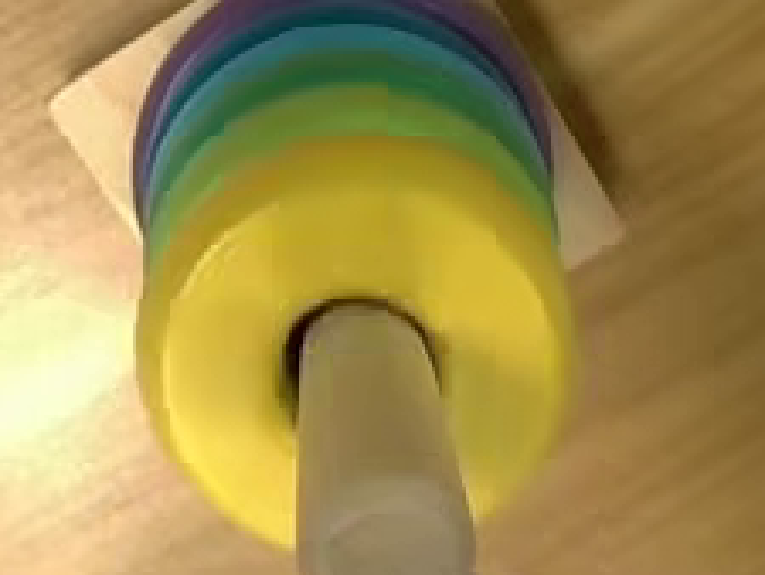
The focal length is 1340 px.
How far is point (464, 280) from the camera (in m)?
0.15
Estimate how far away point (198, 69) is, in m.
0.23
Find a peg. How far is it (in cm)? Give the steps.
Position in the image: (382, 515)
Opposite edges: (297, 471), (460, 471)
Span in pixels = 460 − 297 = 163 px
Real span ≈ 1.5 cm
Depth = focal length × real span / span in pixels = 1340 × 1.5 / 163 = 12.3 cm
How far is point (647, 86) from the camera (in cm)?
28.0
